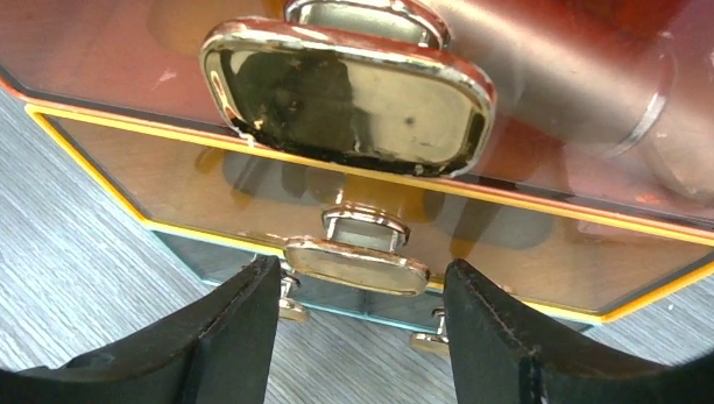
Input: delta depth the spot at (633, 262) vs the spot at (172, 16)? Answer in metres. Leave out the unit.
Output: 0.040
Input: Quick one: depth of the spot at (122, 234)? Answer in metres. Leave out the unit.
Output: 0.262
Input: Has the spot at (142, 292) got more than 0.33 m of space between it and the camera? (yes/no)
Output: no
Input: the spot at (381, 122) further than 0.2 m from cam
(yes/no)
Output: no
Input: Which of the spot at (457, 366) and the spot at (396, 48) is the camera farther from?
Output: spot at (457, 366)
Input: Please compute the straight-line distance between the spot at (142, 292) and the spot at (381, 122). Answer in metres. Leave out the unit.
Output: 0.214
